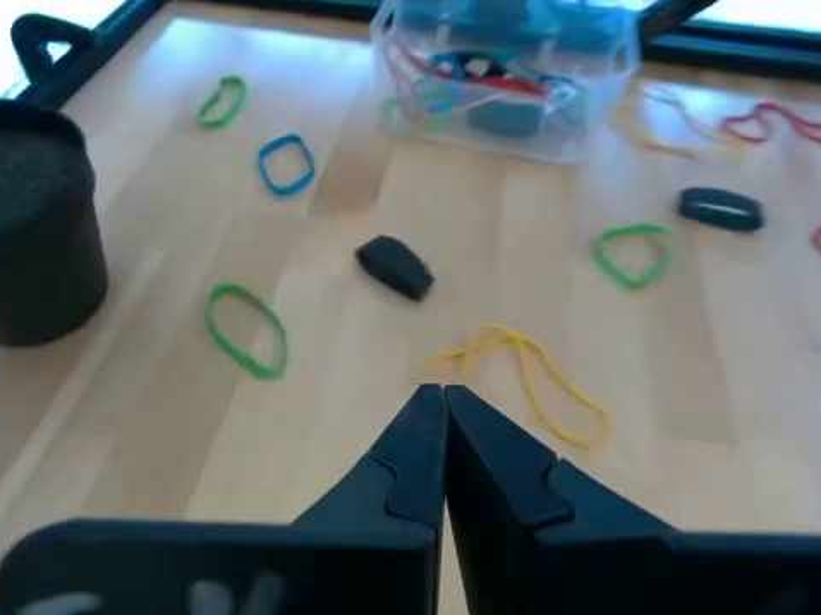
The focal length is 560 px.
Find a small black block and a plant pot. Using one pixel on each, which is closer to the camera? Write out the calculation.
Small black block: at (390, 260), depth ~ 35.7 cm
Plant pot: at (12, 274), depth ~ 26.9 cm
Comparison: 26.9 < 35.7
Closer to the camera: plant pot
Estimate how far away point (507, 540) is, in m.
0.065
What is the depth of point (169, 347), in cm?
32.8
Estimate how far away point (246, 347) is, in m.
0.330
